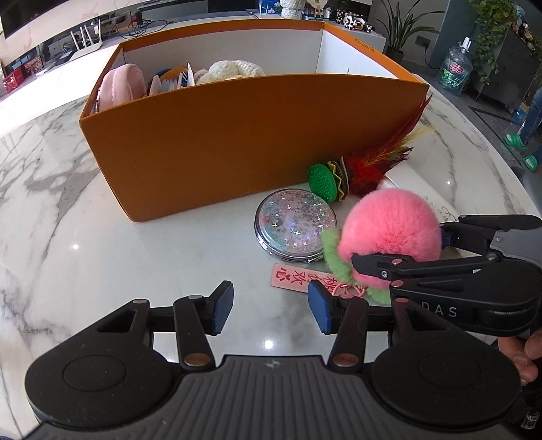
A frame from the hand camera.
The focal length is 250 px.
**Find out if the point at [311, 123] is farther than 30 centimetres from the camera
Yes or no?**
no

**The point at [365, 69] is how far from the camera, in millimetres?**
257 millimetres

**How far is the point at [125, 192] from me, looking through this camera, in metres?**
0.179 metres

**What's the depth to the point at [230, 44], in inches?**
11.1 inches

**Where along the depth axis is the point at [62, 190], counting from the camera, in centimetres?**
22.9 centimetres

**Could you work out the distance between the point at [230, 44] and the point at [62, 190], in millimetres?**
293 millimetres

